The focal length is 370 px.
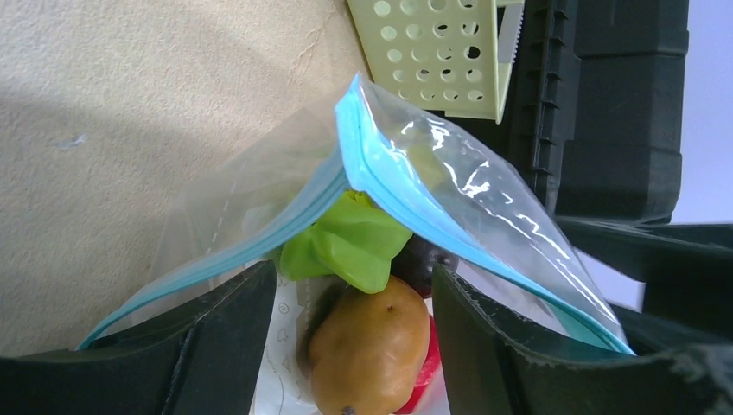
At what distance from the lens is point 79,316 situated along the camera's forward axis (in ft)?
0.34

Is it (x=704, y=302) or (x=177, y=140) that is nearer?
(x=177, y=140)

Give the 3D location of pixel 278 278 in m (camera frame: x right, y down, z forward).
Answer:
(-0.045, 0.034, 0.182)

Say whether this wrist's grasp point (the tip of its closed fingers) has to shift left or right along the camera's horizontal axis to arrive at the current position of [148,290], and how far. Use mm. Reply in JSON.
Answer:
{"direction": "left", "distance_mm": 61}

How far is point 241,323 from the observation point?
10.7cm

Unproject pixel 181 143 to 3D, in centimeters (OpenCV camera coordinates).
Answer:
(-6.5, -2.2, 12.6)

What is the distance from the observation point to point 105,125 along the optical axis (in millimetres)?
104

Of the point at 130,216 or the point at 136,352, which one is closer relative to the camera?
the point at 136,352

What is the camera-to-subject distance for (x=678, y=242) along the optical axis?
16.3cm

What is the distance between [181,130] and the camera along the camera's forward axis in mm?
126

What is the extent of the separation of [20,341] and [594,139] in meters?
0.34

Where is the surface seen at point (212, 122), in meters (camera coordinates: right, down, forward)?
(-0.059, -0.032, 0.137)

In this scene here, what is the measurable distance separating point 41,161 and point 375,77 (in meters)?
0.19

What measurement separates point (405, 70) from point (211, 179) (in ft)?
0.48

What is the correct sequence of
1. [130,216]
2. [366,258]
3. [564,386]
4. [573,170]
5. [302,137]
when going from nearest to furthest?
1. [564,386]
2. [130,216]
3. [366,258]
4. [302,137]
5. [573,170]

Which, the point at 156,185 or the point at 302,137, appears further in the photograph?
the point at 302,137

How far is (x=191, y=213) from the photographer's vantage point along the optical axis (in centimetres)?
13.3

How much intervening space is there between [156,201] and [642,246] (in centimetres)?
20.3

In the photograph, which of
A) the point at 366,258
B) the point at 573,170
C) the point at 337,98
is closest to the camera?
the point at 366,258

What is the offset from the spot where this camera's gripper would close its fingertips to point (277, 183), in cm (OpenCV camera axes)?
(-3.4, -3.6, 1.5)

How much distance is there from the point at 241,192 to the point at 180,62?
51 mm

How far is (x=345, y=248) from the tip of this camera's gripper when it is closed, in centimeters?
1.0

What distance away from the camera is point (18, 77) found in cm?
8.6

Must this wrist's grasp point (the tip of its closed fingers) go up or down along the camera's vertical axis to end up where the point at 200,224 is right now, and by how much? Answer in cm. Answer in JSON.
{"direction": "up", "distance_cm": 1.9}

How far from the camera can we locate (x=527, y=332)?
8.1cm

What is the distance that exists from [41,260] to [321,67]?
0.15 meters

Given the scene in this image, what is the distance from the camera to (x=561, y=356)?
61mm
